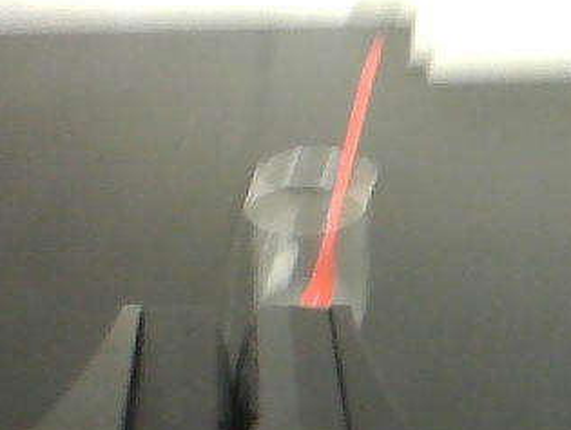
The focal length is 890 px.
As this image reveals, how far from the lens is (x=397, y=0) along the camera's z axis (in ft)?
3.176

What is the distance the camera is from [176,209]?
56.8 centimetres

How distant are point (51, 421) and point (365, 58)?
2.525 ft

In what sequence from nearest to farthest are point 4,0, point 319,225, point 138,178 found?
point 319,225 → point 138,178 → point 4,0

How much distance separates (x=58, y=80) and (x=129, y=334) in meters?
0.735

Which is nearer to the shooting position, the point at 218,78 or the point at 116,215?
the point at 116,215

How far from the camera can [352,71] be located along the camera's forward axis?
80.3 centimetres

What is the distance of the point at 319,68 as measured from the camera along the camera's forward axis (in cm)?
81.7

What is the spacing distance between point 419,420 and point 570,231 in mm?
196

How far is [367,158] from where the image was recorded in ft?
2.070

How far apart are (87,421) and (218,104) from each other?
660 millimetres

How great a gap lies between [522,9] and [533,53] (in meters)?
0.045

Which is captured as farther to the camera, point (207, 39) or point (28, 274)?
point (207, 39)

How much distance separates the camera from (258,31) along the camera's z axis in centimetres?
93.1

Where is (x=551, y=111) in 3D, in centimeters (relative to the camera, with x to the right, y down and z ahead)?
(20.6, -8.1, 70.3)

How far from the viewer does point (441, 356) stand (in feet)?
1.408

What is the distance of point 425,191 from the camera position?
1.922 feet

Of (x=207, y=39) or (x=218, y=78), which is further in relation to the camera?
(x=207, y=39)

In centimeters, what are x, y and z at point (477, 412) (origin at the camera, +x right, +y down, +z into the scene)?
(8.1, 8.3, 39.4)

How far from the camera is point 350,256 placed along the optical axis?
16.44 inches

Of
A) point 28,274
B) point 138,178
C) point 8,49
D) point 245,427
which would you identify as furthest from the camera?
point 8,49

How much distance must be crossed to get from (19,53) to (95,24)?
0.120 meters

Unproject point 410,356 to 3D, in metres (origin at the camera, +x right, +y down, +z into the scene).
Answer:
(0.058, 0.066, 0.429)
